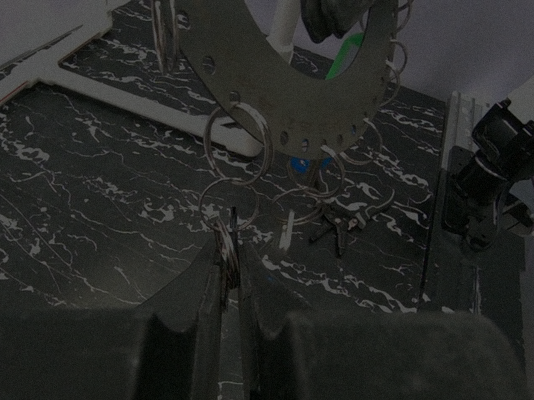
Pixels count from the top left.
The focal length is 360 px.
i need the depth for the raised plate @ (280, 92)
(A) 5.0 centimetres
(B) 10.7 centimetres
(B) 10.7 centimetres
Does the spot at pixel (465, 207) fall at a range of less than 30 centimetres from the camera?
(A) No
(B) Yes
(A) No
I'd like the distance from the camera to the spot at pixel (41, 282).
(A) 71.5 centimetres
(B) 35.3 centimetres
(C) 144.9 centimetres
(B) 35.3 centimetres
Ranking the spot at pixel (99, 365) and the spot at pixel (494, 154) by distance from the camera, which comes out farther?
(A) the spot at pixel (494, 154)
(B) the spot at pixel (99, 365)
(A) the spot at pixel (494, 154)
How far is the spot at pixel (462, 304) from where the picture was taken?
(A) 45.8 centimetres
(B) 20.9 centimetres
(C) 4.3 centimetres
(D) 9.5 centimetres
(A) 45.8 centimetres
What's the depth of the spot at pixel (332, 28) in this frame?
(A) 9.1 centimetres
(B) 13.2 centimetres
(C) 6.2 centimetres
(B) 13.2 centimetres
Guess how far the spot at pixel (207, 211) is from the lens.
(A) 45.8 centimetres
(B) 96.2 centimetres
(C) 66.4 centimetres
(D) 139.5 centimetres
(A) 45.8 centimetres
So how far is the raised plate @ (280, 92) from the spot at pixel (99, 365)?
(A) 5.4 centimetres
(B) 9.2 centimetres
(B) 9.2 centimetres
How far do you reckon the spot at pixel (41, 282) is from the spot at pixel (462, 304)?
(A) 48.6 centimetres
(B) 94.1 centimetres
(A) 48.6 centimetres
